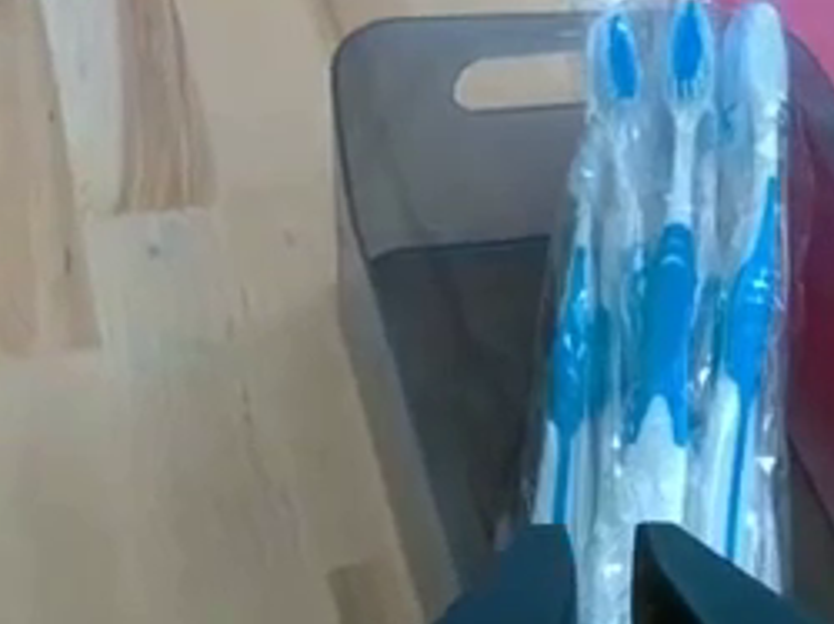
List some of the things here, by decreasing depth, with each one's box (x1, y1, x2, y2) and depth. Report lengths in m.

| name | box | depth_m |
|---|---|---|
| blue toothbrush | [534, 10, 641, 544] | 0.256 |
| blue toothbrush | [694, 0, 787, 587] | 0.249 |

